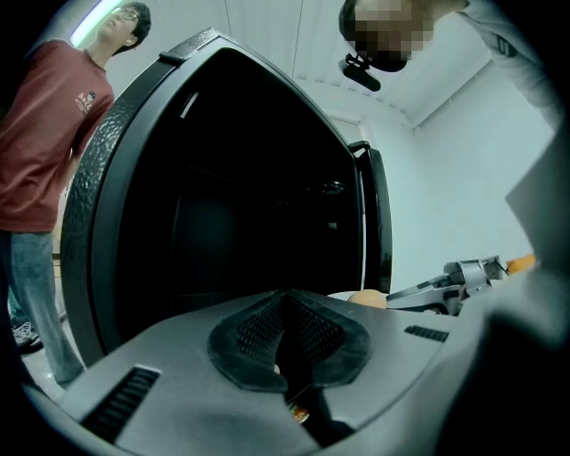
Query: Give me the depth of the point at x=223, y=204. Use inches. Round it. Leave out the unit.
Result: 14
Query: Depth order question: does point x=406, y=280 come after point x=326, y=186 going away from the camera? Yes or no?
Result: yes
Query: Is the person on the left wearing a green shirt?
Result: No, the shirt on the person on the left is dark red.
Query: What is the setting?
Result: It is an indoor room with pale walls and a white panelled ceiling.
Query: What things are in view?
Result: Two people, a large open black compartment, gripper jaws, a metallic robotic-looking device
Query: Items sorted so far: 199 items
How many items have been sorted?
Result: 199 items
